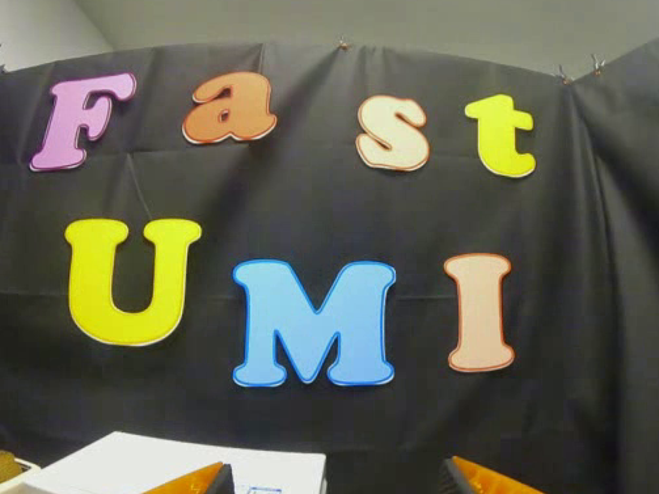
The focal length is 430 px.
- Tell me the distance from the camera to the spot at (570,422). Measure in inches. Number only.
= 32.0
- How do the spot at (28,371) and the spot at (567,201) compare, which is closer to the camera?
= spot at (28,371)
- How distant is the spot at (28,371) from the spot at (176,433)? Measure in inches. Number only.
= 15.9
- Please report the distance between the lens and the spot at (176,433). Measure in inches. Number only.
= 31.3
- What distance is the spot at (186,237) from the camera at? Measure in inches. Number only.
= 35.0
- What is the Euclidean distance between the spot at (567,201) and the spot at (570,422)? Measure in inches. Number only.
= 25.0
